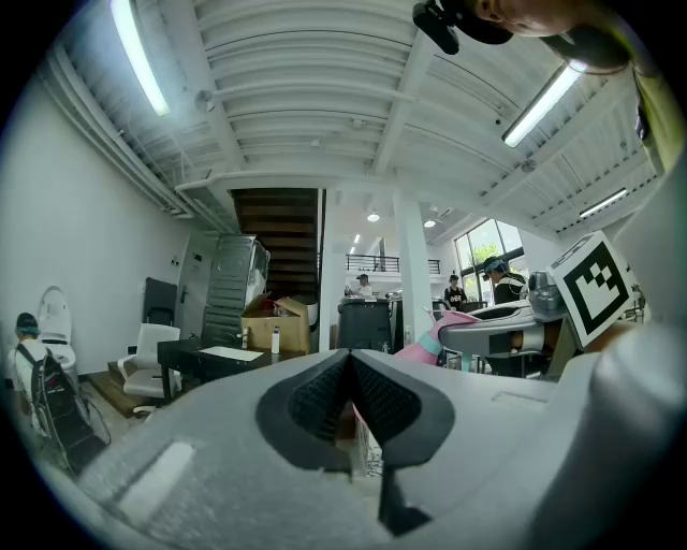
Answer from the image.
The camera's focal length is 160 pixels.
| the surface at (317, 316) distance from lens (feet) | 7.6 |
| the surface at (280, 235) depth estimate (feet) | 8.4 |
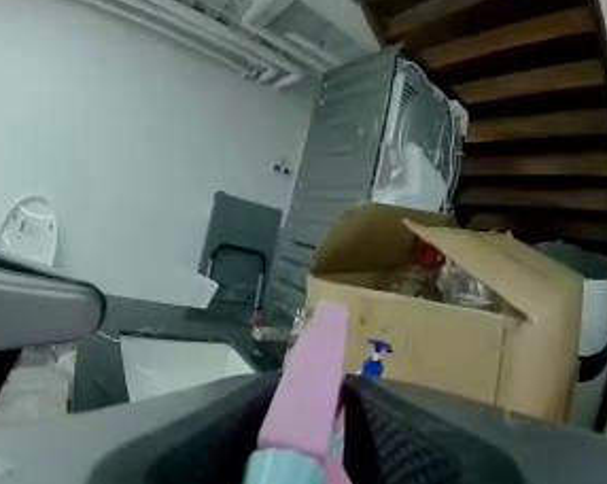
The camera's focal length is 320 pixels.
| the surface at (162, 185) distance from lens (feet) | 8.0 |
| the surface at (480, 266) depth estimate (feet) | 1.5 |
